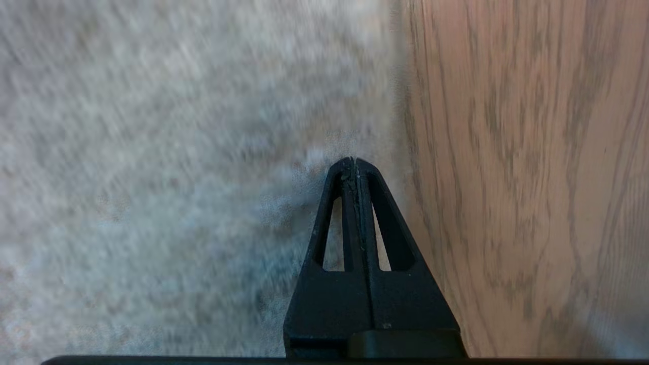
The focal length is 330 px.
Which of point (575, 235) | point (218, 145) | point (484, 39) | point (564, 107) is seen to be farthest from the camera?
point (575, 235)

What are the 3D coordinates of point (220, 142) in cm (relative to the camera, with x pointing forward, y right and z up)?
(13.0, -4.1, 1.9)

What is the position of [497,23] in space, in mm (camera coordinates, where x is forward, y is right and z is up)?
(153, 81, 79)

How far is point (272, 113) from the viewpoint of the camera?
5.04 inches

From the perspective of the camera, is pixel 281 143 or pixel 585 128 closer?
pixel 281 143

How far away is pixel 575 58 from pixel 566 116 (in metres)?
0.032

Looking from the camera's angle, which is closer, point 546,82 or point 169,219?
point 169,219

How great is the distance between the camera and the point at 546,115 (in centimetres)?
18.2

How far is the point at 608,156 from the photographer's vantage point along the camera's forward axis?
0.207 meters

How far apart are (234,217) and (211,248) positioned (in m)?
0.017

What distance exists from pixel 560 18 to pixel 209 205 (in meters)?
0.188

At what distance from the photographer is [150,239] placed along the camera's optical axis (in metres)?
0.138

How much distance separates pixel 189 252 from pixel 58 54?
84 millimetres

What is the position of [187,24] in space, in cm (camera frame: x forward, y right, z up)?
(10.9, -4.6, 5.5)

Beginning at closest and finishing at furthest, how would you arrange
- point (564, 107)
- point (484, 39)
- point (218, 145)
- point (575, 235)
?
point (218, 145), point (484, 39), point (564, 107), point (575, 235)

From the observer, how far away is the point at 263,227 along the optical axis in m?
0.142

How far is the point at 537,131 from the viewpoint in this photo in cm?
18.5

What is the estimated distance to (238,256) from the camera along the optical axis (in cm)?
14.3

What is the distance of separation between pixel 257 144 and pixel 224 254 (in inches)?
1.98

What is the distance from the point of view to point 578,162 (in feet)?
0.667

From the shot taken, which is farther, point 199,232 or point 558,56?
point 558,56

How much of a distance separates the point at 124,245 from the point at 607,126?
26.8 centimetres

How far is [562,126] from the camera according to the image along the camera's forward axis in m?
0.188
